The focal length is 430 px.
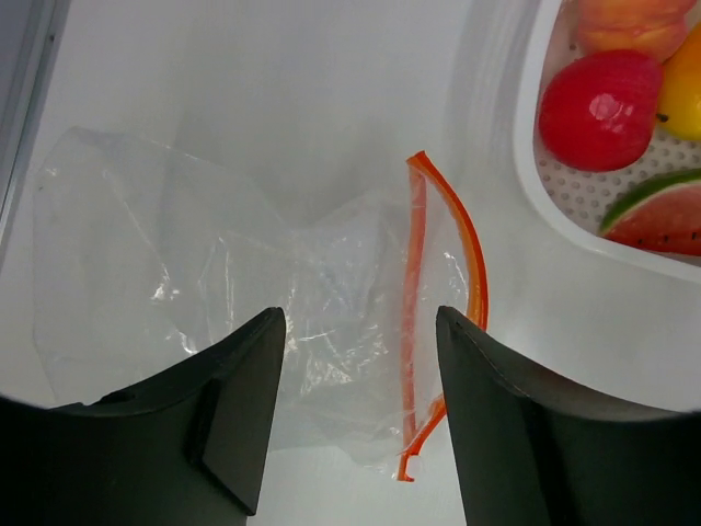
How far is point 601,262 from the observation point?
338 mm

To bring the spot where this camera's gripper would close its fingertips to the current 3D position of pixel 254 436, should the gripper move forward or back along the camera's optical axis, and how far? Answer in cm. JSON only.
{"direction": "back", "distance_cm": 4.0}

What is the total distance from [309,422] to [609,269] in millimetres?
272

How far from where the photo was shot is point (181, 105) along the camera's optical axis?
366 millimetres

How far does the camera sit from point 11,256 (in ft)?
1.231

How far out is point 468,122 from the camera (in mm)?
347

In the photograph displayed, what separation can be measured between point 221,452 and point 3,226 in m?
0.416

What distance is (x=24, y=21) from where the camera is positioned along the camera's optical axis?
38.8 cm

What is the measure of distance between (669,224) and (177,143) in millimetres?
393

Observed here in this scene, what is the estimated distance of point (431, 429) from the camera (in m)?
0.338

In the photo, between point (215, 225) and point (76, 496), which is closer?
point (76, 496)

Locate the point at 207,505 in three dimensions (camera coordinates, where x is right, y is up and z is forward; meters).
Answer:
(-0.028, -0.046, 0.081)

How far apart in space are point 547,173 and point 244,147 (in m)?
0.249

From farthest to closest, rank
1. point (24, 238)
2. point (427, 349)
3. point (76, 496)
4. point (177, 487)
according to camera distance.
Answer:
point (24, 238) → point (427, 349) → point (177, 487) → point (76, 496)

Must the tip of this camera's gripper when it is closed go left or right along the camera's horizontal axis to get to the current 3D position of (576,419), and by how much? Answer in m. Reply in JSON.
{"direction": "right", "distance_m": 0.026}

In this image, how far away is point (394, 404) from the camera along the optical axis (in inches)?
13.67

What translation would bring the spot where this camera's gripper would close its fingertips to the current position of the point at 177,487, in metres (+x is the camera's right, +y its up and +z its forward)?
(-0.030, -0.017, -0.081)

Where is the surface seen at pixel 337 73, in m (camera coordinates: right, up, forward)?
(-0.015, 0.159, 0.356)

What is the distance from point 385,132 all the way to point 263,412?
0.925 feet

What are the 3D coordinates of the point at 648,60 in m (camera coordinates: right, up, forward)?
(0.191, 0.132, 0.276)

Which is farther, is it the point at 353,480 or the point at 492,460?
the point at 353,480

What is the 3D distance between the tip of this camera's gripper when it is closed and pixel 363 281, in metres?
0.202

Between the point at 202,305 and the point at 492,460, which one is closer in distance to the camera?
the point at 492,460

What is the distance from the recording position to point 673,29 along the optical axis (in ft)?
0.907

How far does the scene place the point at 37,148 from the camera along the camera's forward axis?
0.375 metres

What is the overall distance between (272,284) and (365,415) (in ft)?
0.434

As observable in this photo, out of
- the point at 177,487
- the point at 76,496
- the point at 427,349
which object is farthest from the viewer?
the point at 427,349
